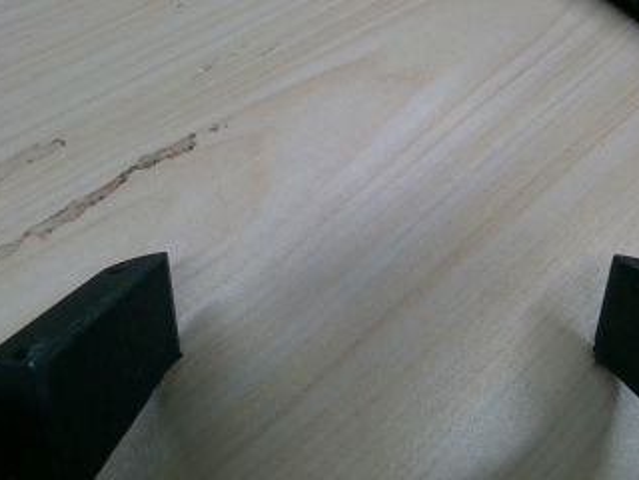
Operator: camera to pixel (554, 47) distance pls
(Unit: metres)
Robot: 0.137 metres
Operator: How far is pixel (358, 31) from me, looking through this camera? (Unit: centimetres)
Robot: 14.5 centimetres
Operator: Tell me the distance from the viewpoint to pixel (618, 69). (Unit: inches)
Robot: 5.2 inches
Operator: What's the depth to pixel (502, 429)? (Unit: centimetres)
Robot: 8.8 centimetres
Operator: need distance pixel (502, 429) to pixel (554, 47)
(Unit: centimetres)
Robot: 12.1 centimetres
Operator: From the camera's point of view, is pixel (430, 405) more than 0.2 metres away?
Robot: No
